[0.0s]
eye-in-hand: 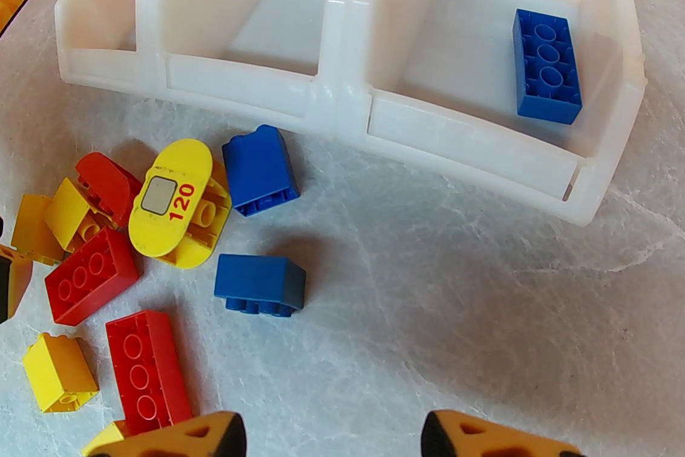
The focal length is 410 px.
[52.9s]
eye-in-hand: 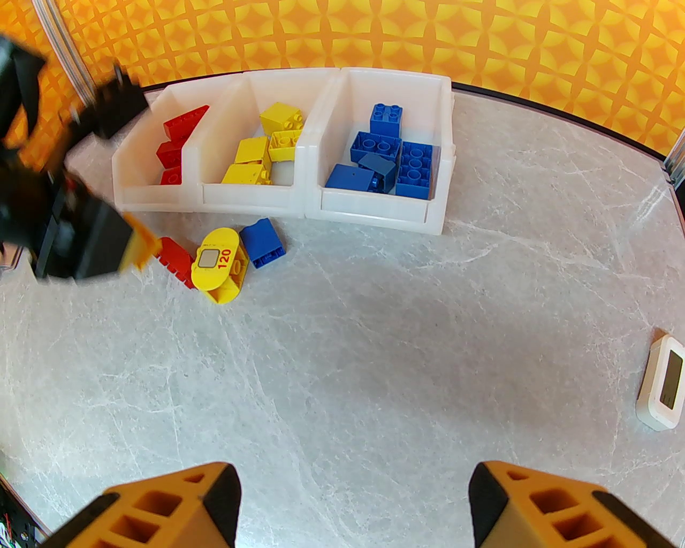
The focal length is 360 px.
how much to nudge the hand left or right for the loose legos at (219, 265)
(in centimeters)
left 11.1
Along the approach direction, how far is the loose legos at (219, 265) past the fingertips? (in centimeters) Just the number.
21.6
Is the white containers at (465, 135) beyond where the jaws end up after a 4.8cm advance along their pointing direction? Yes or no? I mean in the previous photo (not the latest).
yes
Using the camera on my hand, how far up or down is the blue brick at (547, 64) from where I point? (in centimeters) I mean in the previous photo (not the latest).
up 7.4
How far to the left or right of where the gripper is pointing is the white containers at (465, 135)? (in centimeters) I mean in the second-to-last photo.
right 5.5
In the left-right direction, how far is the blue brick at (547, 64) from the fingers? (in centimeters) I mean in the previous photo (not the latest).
right 11.4
